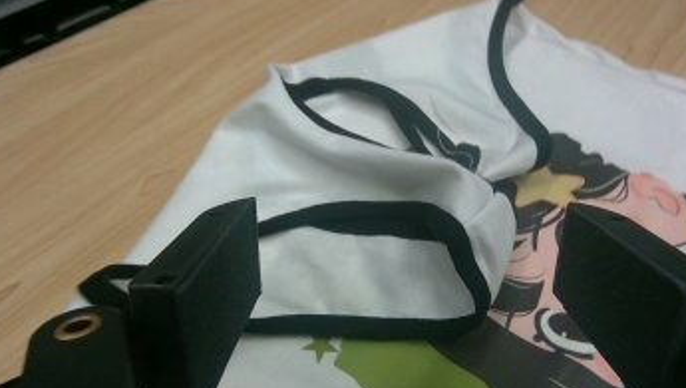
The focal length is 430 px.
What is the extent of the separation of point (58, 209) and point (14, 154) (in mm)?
64

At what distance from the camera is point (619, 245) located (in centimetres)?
7.7

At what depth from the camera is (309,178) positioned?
0.22m

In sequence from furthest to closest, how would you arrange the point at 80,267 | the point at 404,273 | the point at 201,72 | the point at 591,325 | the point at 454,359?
the point at 201,72 > the point at 80,267 > the point at 404,273 > the point at 454,359 > the point at 591,325

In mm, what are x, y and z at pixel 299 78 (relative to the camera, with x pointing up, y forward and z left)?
(70, 265, 26)

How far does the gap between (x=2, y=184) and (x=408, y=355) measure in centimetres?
23.6

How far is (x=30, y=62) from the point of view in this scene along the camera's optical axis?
0.33m

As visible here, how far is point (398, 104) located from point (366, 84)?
2.5cm

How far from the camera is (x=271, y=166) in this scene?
0.742ft

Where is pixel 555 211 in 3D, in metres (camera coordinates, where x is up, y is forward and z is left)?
(-0.008, 0.192, -0.097)

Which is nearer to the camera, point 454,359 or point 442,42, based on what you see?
point 454,359

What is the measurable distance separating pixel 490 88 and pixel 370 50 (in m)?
0.08

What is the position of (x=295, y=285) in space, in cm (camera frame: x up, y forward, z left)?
(-3.8, 18.3, 2.0)

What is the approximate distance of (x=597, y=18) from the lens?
29.8cm

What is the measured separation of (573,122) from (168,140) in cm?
22.9

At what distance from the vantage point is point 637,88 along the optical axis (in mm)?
239

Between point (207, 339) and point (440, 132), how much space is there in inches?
7.08

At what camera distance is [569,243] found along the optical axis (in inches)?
3.68

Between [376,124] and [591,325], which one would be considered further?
[376,124]

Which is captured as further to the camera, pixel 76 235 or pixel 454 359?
pixel 76 235

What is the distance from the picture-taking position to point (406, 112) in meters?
0.24

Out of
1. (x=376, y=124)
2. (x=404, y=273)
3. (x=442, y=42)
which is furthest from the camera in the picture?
(x=442, y=42)

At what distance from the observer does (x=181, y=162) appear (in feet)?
0.80
